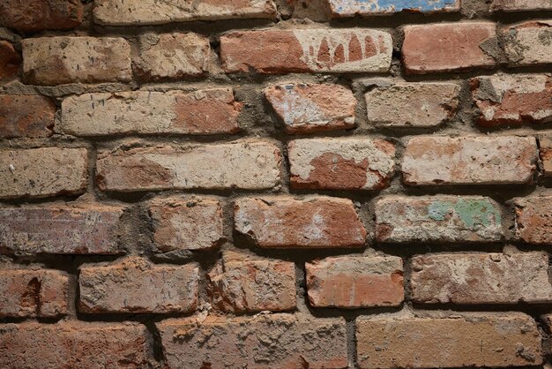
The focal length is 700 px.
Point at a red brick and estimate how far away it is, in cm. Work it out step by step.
Position in the image: (305, 51)
Opposite edges: (220, 51), (391, 49)
Apparent span = sqrt((391 - 220)^2 + (51 - 49)^2) = 171 px
Physical span: about 23.7 cm
Distance from the camera = focal length * physical span / apparent span = 700 * 23.7 / 171 = 97.0 cm
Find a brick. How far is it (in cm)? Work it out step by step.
Position in the image: (192, 168)
Opposite edges: (97, 169), (279, 164)
Apparent span = sqrt((279 - 97)^2 + (169 - 164)^2) = 182 px
Physical span: about 24.8 cm
Distance from the camera = focal length * physical span / apparent span = 700 * 24.8 / 182 = 95.4 cm
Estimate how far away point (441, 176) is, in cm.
95.3
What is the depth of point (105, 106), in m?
0.973
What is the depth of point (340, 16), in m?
0.972
